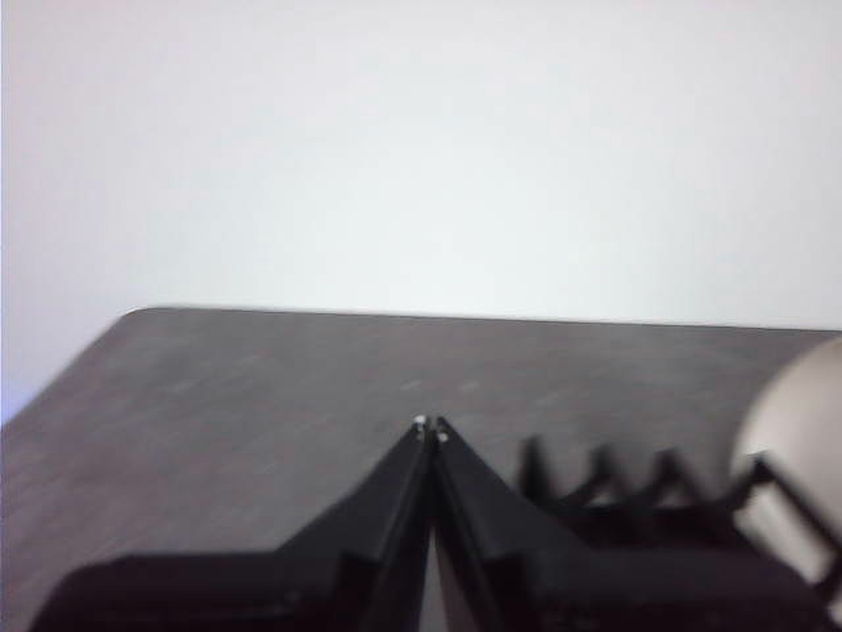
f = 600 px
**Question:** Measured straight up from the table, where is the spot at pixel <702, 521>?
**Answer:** 17 millimetres

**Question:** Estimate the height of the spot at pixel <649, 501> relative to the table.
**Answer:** 25 millimetres

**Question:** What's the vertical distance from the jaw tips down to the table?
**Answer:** 249 millimetres

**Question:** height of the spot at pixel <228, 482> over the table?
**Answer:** 0 millimetres

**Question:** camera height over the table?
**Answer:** 327 millimetres

